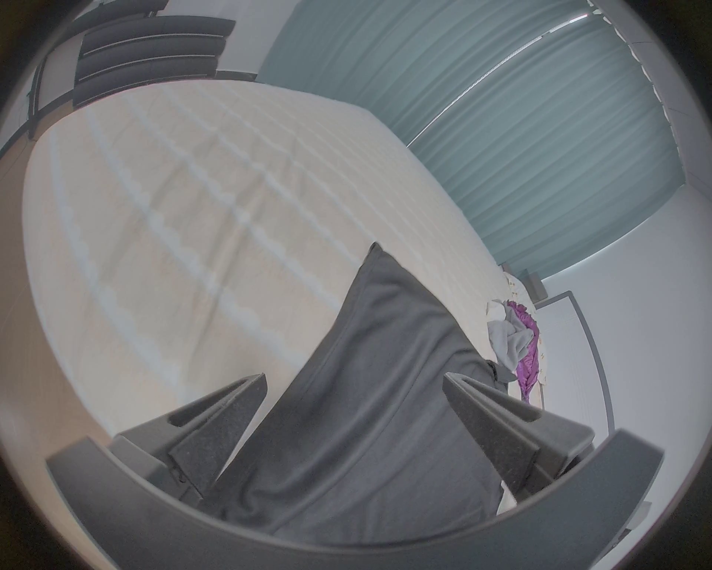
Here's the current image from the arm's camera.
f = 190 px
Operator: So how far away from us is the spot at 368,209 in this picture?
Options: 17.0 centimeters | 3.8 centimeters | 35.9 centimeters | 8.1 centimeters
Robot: 35.9 centimeters
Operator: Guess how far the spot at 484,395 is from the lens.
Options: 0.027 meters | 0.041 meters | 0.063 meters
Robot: 0.063 meters
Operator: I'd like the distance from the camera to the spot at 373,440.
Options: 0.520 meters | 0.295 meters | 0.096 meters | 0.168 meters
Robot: 0.168 meters
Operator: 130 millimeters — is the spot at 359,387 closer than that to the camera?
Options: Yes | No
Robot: No
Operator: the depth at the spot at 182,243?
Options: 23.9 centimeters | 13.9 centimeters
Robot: 13.9 centimeters
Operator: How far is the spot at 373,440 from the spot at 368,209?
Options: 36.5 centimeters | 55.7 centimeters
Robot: 36.5 centimeters
